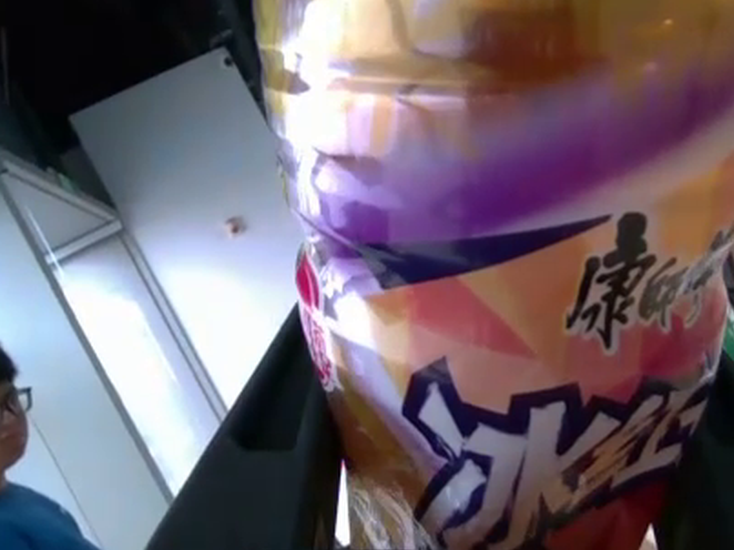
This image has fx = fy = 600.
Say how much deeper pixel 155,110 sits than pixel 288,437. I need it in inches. Approximately 124.8 inches
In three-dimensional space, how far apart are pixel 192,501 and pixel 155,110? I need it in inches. Approximately 136.5 inches
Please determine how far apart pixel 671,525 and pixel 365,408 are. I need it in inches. Approximately 1.9 inches
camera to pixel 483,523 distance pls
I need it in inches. Approximately 3.0 inches
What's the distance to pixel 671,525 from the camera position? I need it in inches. Approximately 3.2 inches
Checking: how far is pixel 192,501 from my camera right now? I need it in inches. Approximately 2.9 inches
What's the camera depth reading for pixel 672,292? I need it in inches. Approximately 2.5 inches
